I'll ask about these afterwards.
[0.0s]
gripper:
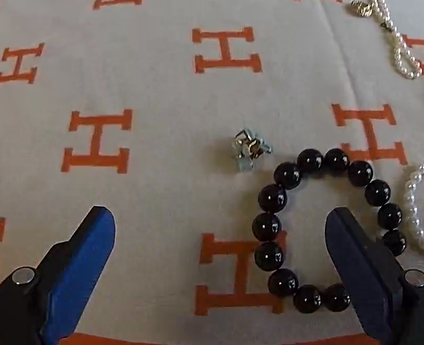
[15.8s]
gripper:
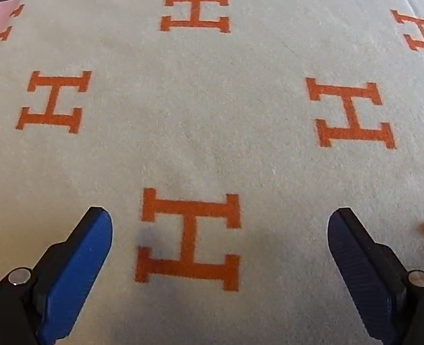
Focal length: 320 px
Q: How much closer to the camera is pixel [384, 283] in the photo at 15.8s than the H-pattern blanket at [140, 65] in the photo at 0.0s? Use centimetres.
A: 13.9 centimeters
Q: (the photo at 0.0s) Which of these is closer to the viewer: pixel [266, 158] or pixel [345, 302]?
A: Pixel [345, 302]
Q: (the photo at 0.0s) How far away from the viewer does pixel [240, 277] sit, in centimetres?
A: 16.2 centimeters
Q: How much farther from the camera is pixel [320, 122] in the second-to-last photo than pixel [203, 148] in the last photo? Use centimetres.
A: 3.4 centimeters
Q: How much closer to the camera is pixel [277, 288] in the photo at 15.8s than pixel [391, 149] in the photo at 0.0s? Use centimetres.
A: 5.1 centimeters
